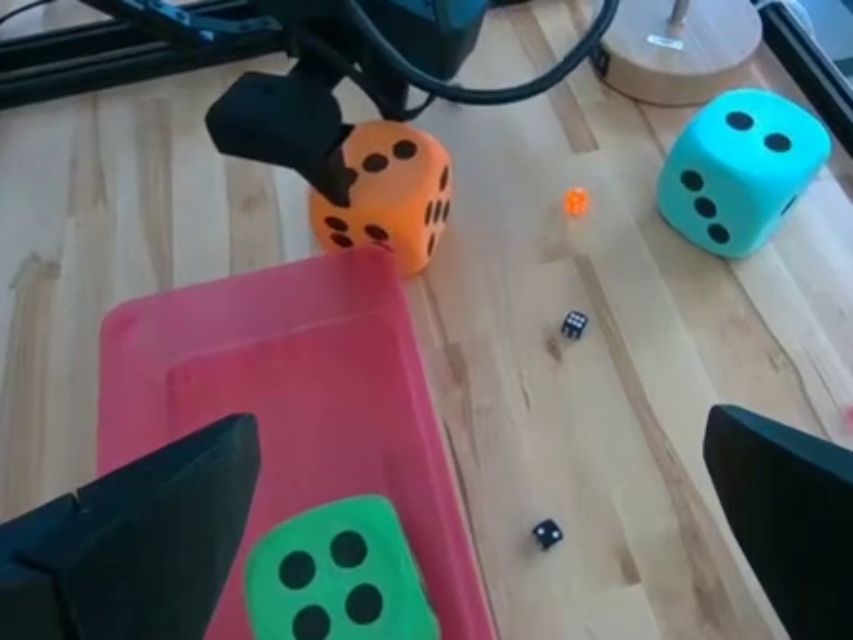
the pink bin @ x=278, y=343 → the green die @ x=341, y=618 length (meters): 0.21
